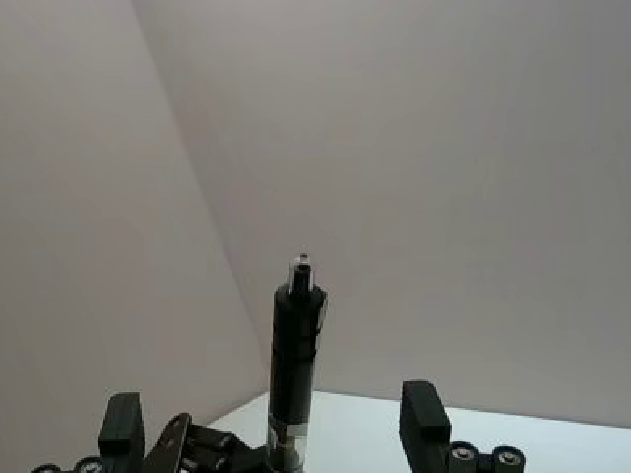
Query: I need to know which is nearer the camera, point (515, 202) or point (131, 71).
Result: point (515, 202)
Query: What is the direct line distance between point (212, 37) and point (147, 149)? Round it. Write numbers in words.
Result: eighteen centimetres
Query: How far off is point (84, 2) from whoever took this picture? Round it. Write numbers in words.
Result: eighty centimetres
